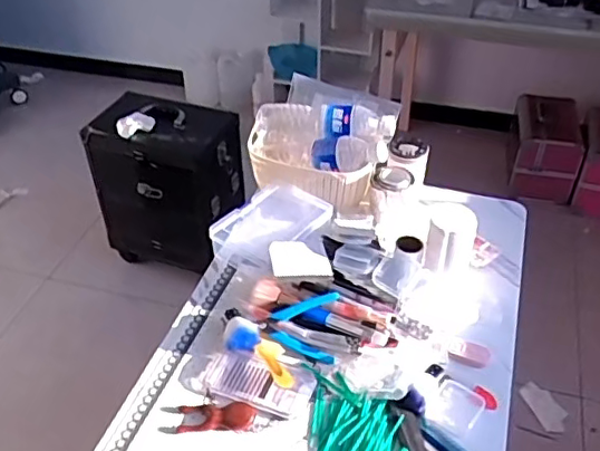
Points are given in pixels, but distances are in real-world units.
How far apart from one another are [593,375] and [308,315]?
5.494 ft

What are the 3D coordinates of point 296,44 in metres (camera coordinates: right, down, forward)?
(-0.016, -0.749, 2.649)

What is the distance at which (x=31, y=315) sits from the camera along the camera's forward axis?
1856 millimetres

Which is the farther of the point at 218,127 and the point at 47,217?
the point at 47,217

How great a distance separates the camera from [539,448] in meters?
1.542

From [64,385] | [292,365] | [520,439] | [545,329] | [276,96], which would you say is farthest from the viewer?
[276,96]

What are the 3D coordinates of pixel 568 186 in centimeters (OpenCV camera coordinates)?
(91.5, -13.1, 218.5)

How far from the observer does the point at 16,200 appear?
2311 millimetres

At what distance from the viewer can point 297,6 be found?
2.515m

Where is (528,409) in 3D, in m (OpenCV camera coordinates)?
(0.575, 0.463, 1.617)

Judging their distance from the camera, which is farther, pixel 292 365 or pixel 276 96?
pixel 276 96

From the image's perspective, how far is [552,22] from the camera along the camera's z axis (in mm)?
1740

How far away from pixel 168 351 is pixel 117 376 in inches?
39.21

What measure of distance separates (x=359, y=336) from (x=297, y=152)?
0.374 meters

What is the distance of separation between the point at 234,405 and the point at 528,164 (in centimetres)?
172.3

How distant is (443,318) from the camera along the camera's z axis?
2.791ft

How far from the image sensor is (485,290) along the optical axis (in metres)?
0.899

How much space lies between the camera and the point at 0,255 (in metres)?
2.163

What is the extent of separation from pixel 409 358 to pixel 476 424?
0.373 ft

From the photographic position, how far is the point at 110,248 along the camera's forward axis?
1992 millimetres

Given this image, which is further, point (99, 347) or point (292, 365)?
point (99, 347)

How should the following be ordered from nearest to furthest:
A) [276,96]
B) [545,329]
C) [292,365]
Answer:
[292,365] < [545,329] < [276,96]

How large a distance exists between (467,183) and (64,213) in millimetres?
1556
